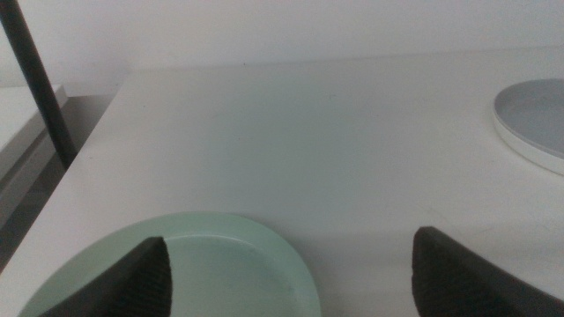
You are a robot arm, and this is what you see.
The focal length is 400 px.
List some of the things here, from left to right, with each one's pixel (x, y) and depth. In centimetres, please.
black pole: [18, 36]; 36.3 cm
white furniture: [25, 146]; 49.1 cm
light green plate: [222, 264]; 29.3 cm
white furniture: [345, 160]; 40.2 cm
gray round lid: [530, 114]; 45.8 cm

